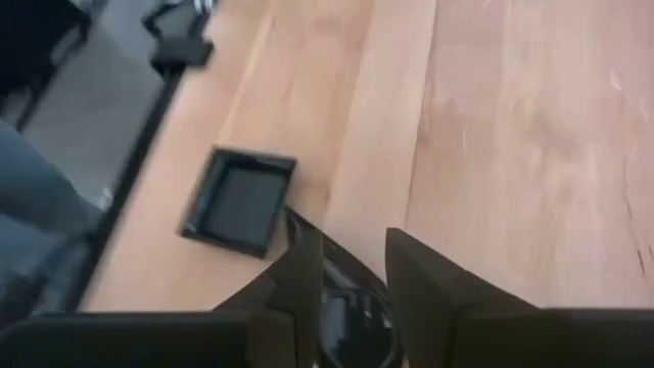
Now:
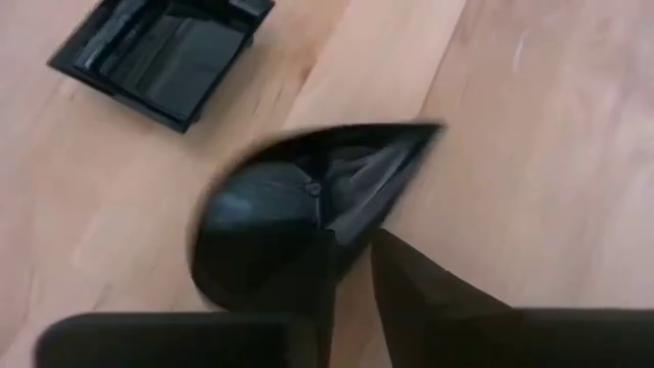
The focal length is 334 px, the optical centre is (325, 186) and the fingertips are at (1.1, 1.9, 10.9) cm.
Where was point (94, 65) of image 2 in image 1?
[200, 226]
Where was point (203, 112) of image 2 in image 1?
[272, 241]
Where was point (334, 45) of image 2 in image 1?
[342, 173]
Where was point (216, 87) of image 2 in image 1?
[275, 221]
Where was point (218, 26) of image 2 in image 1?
[269, 175]
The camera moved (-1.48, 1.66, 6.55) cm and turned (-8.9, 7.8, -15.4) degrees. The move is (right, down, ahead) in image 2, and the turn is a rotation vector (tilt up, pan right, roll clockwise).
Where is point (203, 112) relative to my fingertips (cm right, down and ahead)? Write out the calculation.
Match in image 1: (272, 241)
Lens distortion: small
Corrected for the turn = (272, 241) rotated by (8.9, -7.8, 15.4) degrees = (219, 168)
Shift in y = 168 - 112 = 56 px
Pixels from centre = 168 - 186 = -18 px
Depth = (focal length · move down - pixels from centre · move ahead) / shift = (334 · 1.66 - (-18) · 6.55) / 56 = (554.44 - (-117.9)) / 56 = 672.34 / 56 = 12.0 cm
Right of the camera = (x - centre x) · depth / focal length = (203 - 325) · 12.0 / 334 = -4.4 cm
Down from the camera = (y - centre y) · depth / focal length = (112 - 186) · 12.0 / 334 = -2.7 cm
Offset = (right, down, depth) - fingertips = (-4.4, -2.7, 12.0) - (1.1, 1.9, 10.9) = (-5.5, -4.6, 1.1) cm
Between the fingers? no
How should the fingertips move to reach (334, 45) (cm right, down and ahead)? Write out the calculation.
Match in image 1: (342, 173)
Lens distortion: small
Corrected for the turn = (342, 173) rotated by (8.9, -7.8, 15.4) degrees = (307, 120)
Shift in y = 120 - 45 = 75 px
Pixels from centre = 120 - 186 = -66 px
Depth = (focal length · move down - pixels from centre · move ahead) / shift = (334 · 1.66 - (-66) · 6.55) / 75 = (554.44 - (-432.3)) / 75 = 986.74 / 75 = 13.2 cm
Right of the camera = (x - centre x) · depth / focal length = (334 - 325) · 13.2 / 334 = 0.4 cm
Down from the camera = (y - centre y) · depth / focal length = (45 - 186) · 13.2 / 334 = -5.6 cm
Offset = (right, down, depth) - fingertips = (0.4, -5.6, 13.2) - (1.1, 1.9, 10.9) = (-0.7, -7.5, 2.3) cm
Between the fingers? no
